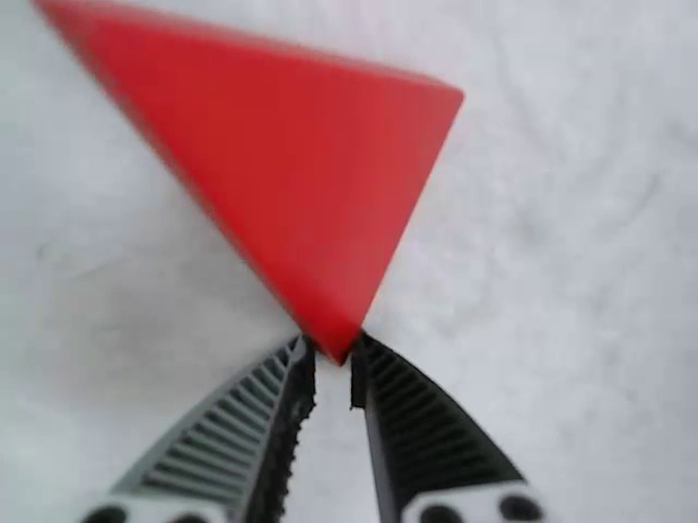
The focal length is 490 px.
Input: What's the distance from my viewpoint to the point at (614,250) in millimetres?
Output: 108 mm
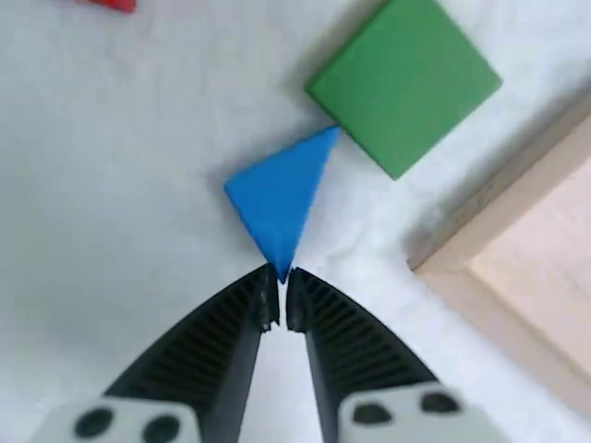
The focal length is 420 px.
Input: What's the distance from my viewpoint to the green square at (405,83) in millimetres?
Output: 108 mm
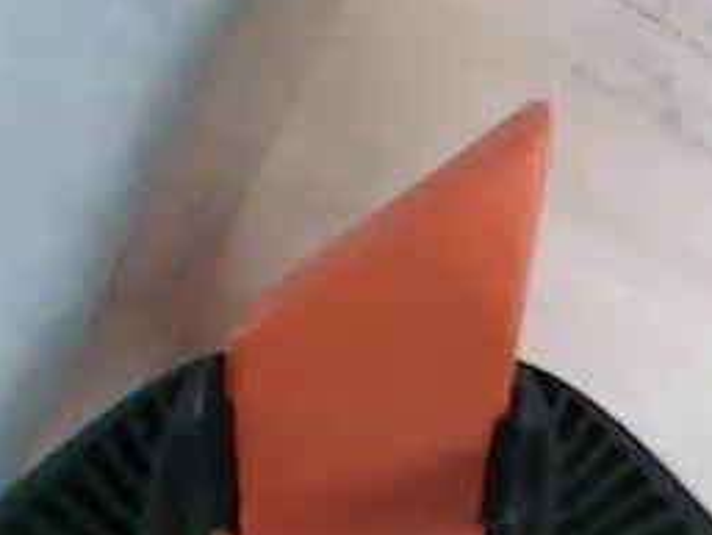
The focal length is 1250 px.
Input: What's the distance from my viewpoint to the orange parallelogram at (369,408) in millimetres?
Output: 120 mm
